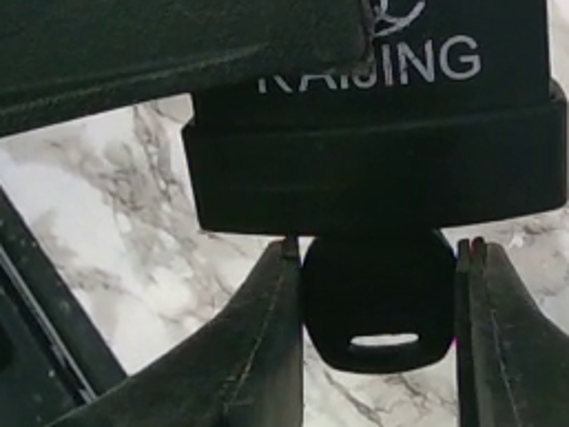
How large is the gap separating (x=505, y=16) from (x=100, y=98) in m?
0.053

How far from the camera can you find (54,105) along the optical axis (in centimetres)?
11.3

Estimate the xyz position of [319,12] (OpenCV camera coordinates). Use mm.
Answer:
(5, -25, 109)

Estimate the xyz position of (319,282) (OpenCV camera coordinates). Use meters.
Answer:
(0.006, 0.010, 0.133)

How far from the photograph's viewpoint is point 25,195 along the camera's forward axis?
19.70 inches

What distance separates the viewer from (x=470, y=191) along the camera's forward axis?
120 mm

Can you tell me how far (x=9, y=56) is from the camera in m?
0.114

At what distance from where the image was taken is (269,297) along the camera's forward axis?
0.118m

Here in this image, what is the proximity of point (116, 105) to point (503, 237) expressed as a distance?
27.0 cm

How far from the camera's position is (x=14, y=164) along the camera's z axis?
0.511 metres

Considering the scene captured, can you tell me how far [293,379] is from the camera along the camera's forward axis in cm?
10.5

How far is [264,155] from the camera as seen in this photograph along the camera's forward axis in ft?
0.409

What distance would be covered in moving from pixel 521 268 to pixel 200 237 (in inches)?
6.36

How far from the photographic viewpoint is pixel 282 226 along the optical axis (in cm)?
12.9

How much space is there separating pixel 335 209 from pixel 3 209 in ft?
1.367

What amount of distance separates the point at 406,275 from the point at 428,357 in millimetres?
14

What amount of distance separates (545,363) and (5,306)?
0.434m

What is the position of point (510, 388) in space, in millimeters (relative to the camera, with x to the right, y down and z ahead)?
(22, 17, 83)
